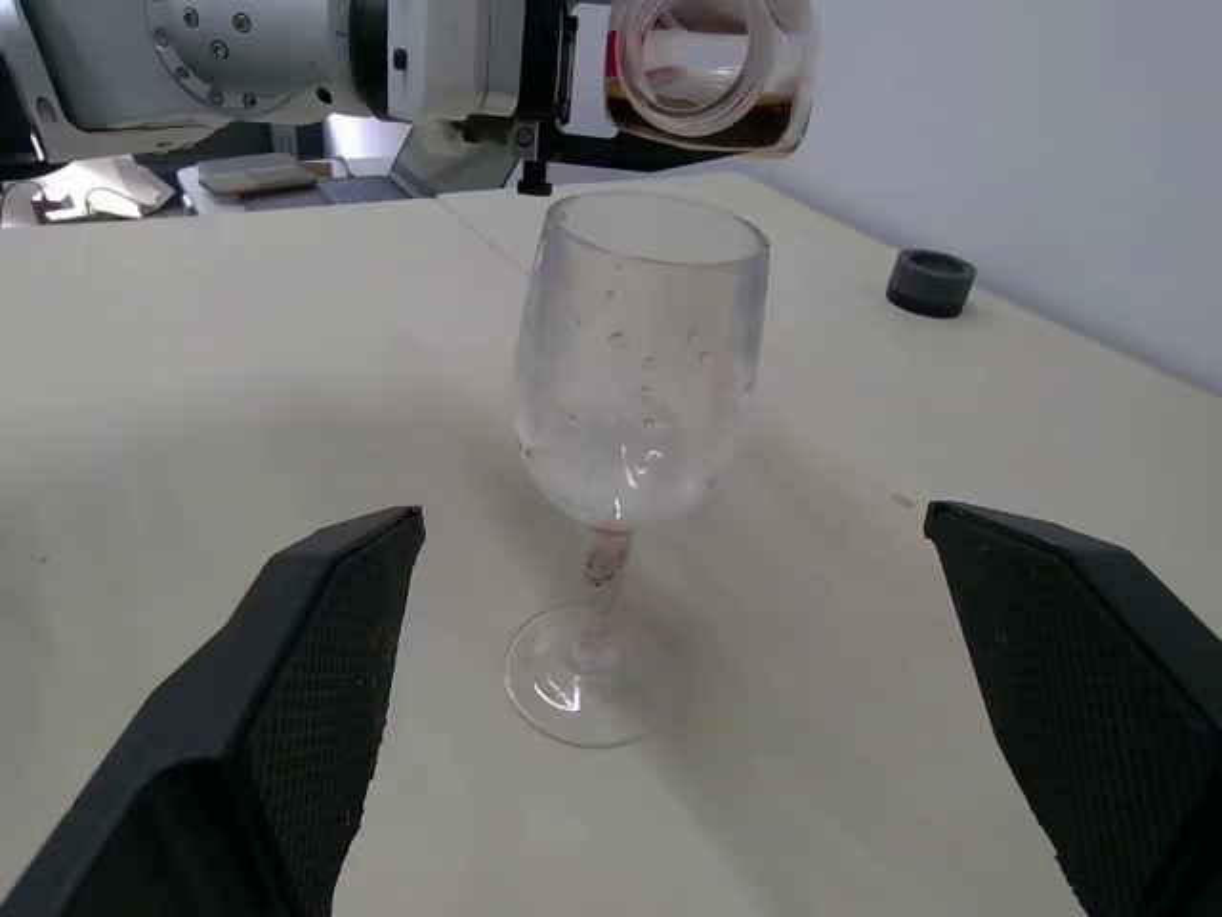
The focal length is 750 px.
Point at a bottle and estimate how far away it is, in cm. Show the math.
Location: (728, 100)
Opposite edges: (606, 78), (812, 78)
Apparent size = 812 - 606 = 206 px
Real size ≈ 5.7 cm
Depth = focal length × real size / apparent size = 750 × 5.7 / 206 = 20.8 cm
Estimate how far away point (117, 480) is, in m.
0.351
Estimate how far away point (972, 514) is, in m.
0.094
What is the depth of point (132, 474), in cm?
35.6
